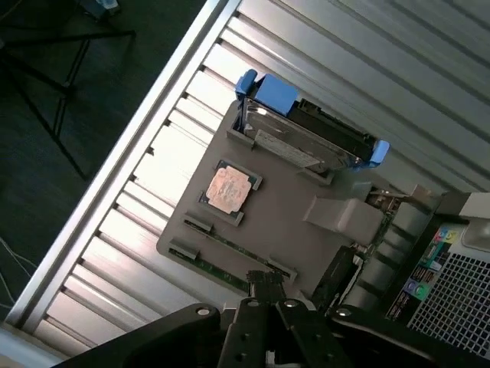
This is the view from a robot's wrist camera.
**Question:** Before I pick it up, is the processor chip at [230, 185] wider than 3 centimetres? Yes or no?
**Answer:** Yes.

